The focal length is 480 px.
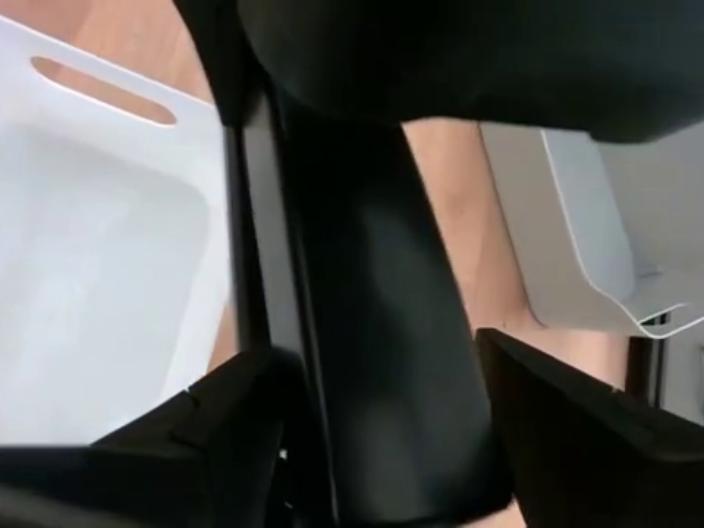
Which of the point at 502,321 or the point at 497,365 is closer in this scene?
the point at 497,365

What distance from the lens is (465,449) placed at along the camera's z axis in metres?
0.074

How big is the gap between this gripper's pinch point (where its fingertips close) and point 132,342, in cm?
17.1

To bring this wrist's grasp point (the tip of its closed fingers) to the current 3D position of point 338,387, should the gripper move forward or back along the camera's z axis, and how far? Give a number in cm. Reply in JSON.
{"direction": "back", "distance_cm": 3.7}

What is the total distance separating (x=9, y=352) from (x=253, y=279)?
0.546 ft

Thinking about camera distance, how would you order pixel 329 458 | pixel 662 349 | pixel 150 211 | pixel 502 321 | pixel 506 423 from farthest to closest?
pixel 662 349 → pixel 502 321 → pixel 150 211 → pixel 506 423 → pixel 329 458

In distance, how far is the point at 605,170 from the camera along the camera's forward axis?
407 mm

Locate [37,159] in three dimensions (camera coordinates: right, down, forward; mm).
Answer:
(-156, -52, 227)

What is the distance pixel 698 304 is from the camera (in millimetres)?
327

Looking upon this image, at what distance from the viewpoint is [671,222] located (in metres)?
0.373

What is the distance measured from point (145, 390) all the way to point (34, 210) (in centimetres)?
10.4

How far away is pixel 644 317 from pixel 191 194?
30.1 centimetres

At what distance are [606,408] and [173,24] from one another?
29.1 centimetres

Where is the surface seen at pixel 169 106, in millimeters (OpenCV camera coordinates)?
(-74, -64, 189)

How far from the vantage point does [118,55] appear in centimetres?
25.3

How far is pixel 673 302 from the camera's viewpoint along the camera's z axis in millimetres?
341

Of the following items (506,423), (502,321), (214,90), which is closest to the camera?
(506,423)

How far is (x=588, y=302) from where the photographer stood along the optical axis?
0.302 meters

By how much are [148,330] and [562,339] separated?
0.290 metres

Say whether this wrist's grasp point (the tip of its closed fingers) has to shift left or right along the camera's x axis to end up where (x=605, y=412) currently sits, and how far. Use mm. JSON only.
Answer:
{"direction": "right", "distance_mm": 29}

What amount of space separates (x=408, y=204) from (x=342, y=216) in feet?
0.048

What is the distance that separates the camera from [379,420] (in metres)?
0.071

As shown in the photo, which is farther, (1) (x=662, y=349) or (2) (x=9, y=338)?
(1) (x=662, y=349)

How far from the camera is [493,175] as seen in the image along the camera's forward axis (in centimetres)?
35.1

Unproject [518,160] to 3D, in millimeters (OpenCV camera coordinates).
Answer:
(111, -69, 323)

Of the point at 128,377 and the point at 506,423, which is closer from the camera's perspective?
the point at 506,423

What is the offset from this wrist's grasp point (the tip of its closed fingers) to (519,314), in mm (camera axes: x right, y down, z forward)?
(114, 17, 237)
